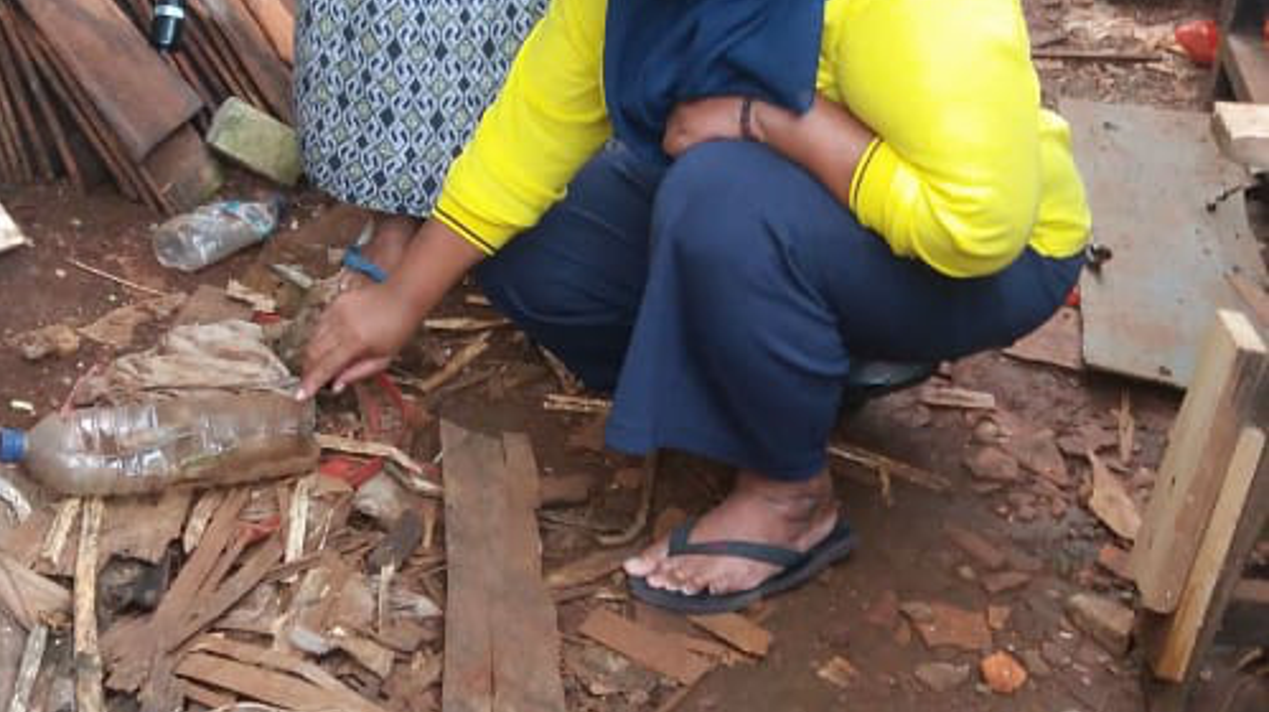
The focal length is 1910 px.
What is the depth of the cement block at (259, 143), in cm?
431.2
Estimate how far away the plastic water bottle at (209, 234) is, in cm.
408.2
